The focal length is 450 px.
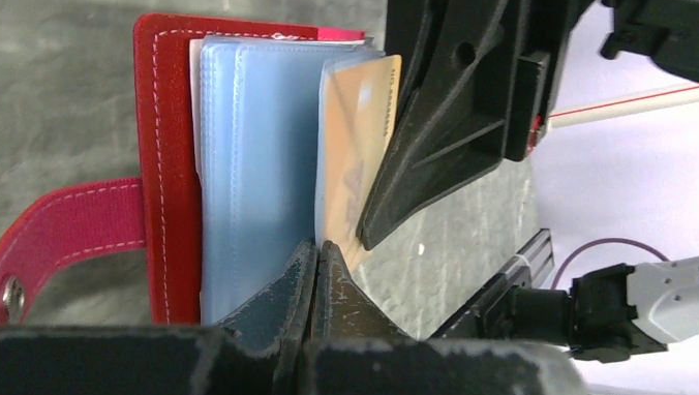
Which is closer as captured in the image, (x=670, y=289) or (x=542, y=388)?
(x=542, y=388)

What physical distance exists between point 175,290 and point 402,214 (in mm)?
95

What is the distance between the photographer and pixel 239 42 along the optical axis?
11.9 centimetres

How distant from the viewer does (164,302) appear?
0.138m

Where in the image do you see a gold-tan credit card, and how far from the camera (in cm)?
(358, 133), 14.6 cm

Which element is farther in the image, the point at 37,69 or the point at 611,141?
the point at 611,141

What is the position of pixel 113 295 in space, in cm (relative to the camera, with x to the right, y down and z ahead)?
(-8.8, 3.6, 16.3)

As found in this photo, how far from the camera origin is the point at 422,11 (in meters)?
0.165

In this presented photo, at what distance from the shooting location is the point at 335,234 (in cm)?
15.1

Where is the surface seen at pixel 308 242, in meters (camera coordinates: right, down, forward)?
(-0.013, 0.014, 0.139)

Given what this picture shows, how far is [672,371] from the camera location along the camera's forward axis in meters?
0.714

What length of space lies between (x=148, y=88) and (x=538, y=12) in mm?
146

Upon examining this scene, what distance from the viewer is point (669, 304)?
398 millimetres

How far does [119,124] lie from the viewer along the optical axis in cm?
16.9

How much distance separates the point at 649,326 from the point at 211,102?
0.451 m

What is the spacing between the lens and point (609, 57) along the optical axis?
0.225 m

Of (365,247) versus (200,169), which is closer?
(200,169)

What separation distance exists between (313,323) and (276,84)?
0.239ft
